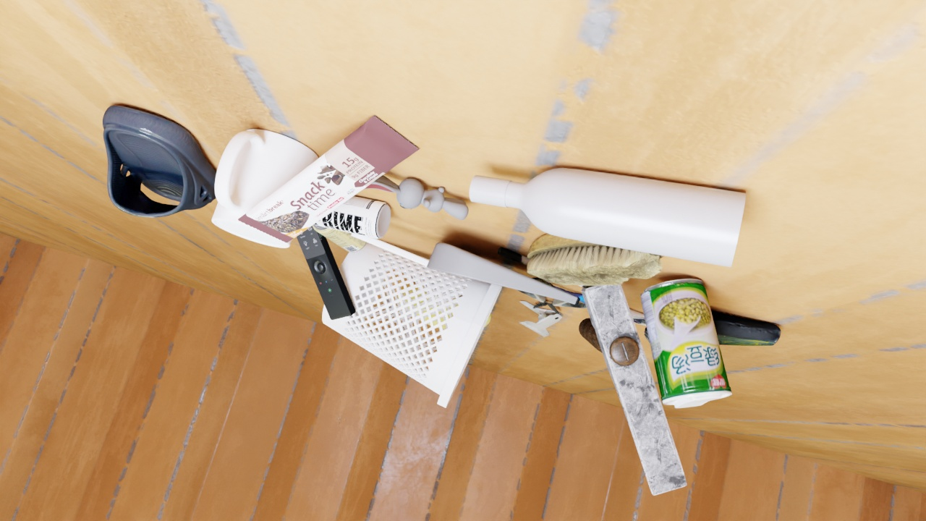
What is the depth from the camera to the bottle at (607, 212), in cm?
48.8
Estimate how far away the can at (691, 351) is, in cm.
67.9
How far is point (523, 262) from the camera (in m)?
0.792
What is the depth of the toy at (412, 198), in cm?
62.0
